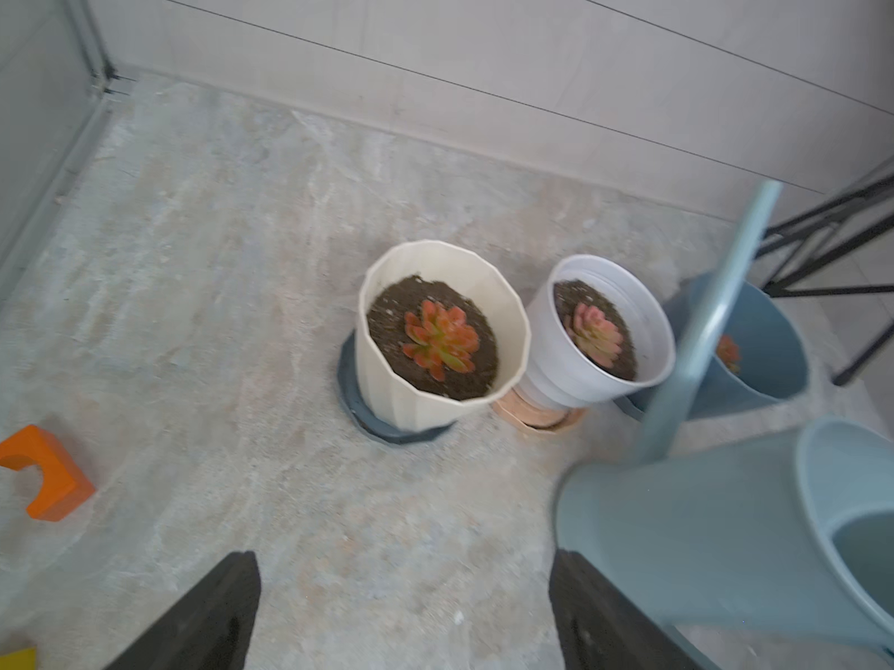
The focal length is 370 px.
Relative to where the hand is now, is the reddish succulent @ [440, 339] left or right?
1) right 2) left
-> 1
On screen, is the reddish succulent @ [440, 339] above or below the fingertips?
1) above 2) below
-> 1
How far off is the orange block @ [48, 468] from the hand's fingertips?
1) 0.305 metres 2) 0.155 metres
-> 1
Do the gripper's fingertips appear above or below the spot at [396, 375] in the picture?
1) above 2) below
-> 2
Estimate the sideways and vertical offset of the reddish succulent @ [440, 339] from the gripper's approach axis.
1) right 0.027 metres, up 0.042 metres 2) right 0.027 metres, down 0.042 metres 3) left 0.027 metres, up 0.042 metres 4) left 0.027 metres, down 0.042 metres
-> 2
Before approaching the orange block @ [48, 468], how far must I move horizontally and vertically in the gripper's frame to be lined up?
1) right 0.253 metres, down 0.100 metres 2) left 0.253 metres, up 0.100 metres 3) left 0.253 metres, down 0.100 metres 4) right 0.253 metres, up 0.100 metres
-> 3
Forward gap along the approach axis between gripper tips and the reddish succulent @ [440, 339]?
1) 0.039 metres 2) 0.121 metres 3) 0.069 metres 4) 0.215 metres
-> 4
